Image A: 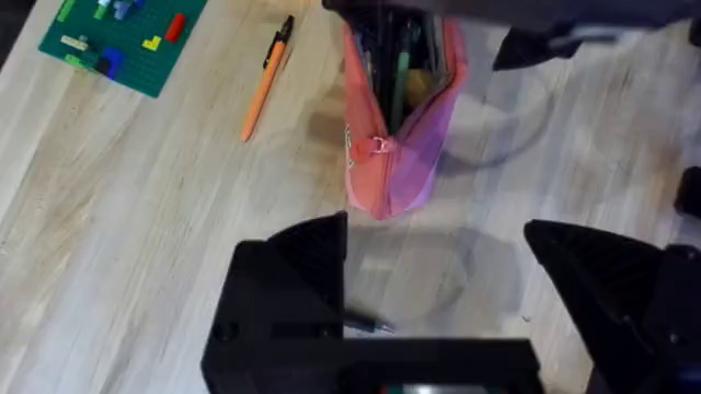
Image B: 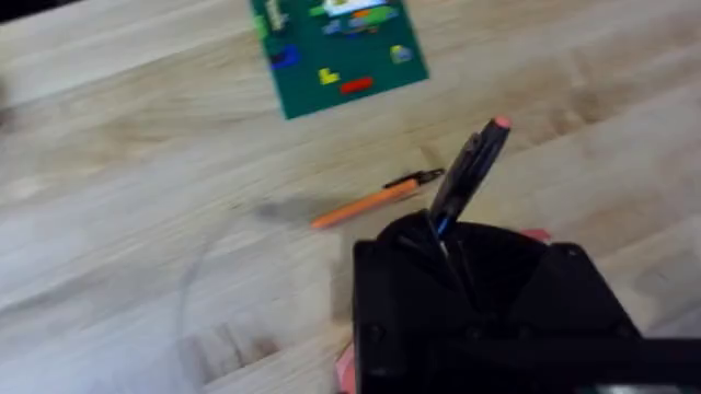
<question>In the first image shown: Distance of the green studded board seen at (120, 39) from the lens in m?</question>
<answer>0.448</answer>
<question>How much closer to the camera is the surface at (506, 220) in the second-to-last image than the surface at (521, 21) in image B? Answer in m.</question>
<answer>0.067</answer>
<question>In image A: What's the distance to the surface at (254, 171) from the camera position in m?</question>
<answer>0.414</answer>
